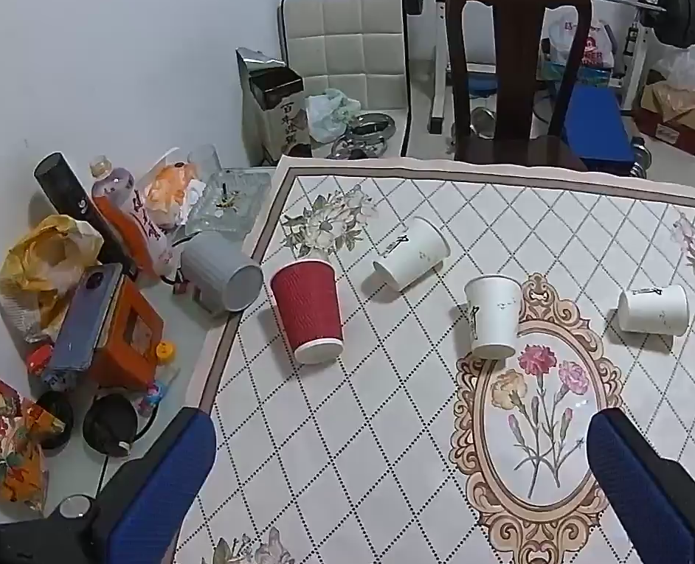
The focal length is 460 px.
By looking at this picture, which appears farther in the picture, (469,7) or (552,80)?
(469,7)

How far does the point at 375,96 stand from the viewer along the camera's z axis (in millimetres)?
1389

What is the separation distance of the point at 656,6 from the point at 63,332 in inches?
91.92

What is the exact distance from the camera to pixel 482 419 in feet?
1.599

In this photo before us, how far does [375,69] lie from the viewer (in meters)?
1.325

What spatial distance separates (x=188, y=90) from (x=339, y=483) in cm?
84.6

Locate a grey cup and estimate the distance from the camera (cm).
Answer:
(222, 270), 58.1 cm

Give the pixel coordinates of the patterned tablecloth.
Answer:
(395, 479)

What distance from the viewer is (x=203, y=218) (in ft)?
2.417

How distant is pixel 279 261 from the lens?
674 mm

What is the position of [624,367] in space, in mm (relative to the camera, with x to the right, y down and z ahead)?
(348, 111, 488)

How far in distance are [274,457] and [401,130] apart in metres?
1.099

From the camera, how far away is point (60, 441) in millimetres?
526

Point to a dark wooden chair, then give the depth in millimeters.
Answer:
[512,66], 1118 millimeters

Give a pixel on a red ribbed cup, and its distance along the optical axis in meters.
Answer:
(307, 311), 0.533 meters

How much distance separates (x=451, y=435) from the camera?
1.582ft

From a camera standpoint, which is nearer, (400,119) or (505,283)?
(505,283)

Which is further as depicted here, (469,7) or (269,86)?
(469,7)

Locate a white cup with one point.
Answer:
(491, 315)

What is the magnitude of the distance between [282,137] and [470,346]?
34.00 inches

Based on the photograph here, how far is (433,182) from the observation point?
72.9 cm

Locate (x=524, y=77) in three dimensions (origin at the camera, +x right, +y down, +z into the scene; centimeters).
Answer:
(49.8, -59.3, 113.1)
